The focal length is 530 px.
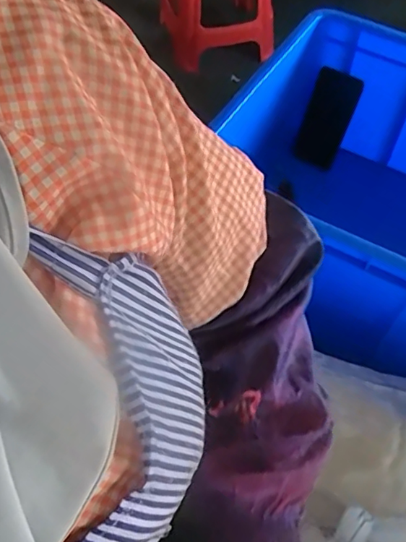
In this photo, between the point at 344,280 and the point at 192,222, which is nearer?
the point at 192,222

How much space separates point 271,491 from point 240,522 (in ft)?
0.086

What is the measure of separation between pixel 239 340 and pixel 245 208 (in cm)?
8.7

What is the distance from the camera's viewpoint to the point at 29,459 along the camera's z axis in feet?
0.619

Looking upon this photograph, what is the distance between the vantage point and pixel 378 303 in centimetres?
60.6

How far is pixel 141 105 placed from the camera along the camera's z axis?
23.6 centimetres

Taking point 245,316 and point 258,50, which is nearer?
point 245,316

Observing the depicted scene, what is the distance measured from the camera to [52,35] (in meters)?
0.211

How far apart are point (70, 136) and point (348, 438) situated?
0.426m

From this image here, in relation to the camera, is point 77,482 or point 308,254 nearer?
point 77,482

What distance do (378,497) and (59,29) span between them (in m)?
0.470

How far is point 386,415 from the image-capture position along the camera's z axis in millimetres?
539

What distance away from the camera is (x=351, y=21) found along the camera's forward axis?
2.717ft

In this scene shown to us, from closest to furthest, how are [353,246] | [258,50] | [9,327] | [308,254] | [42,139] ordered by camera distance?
[9,327]
[42,139]
[308,254]
[353,246]
[258,50]

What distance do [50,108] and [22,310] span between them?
0.260 ft

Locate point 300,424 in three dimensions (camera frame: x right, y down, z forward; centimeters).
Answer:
(6.3, 9.9, 34.0)

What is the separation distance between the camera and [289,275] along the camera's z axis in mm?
357

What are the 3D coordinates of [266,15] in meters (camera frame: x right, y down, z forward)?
(0.239, -0.953, 1.947)

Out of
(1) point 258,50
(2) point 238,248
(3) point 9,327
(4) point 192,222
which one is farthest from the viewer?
(1) point 258,50

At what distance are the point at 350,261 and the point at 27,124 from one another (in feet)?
1.507

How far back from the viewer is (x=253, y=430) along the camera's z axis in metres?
0.338

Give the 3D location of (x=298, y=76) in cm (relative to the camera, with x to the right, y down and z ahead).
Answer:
(16.9, -34.3, 92.1)

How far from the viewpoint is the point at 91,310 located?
8.74 inches
